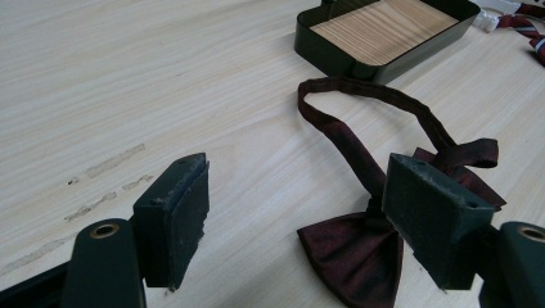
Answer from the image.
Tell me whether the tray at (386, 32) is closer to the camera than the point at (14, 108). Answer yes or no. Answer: no
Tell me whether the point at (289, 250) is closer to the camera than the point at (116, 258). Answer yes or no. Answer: no
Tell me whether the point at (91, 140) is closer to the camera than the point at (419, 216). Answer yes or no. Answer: no
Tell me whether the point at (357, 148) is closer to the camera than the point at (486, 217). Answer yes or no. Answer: no
